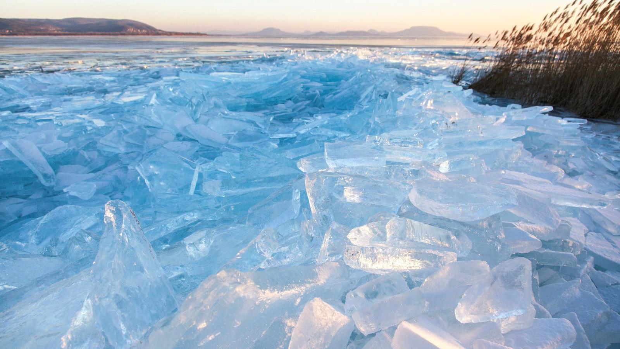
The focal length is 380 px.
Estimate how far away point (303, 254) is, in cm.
139.2
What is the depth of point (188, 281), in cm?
142.1
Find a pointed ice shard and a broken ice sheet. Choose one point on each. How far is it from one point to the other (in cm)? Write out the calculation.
Pointed ice shard: at (121, 285), depth: about 108.9 cm
Broken ice sheet: at (248, 306), depth: about 102.5 cm
Offset in the image plane: about 37.2 cm
Depth offset = 108.9 - 102.5 = 6.4 cm
Total distance = sqrt(offset in the image plane^2 + depth offset^2) = sqrt(37.2^2 + 6.4^2) = 37.7 cm
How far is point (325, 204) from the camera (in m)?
1.490
